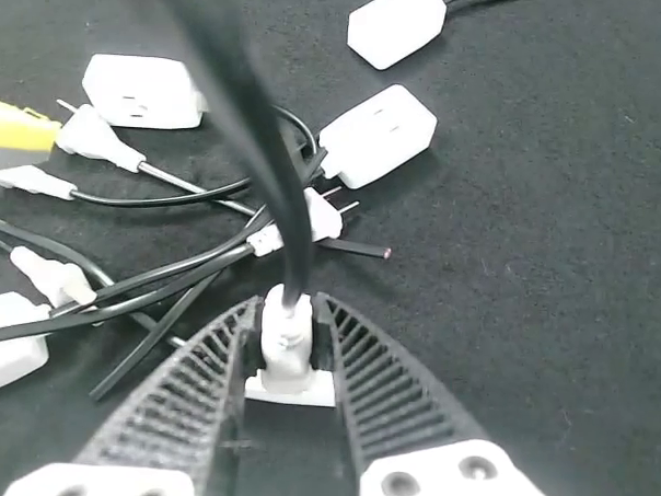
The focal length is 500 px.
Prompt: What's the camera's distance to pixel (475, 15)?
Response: 284 mm or so.

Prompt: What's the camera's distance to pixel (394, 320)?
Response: 203 mm or so.

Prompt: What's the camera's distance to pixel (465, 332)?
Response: 201 mm or so.

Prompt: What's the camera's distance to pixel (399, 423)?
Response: 87 mm or so.

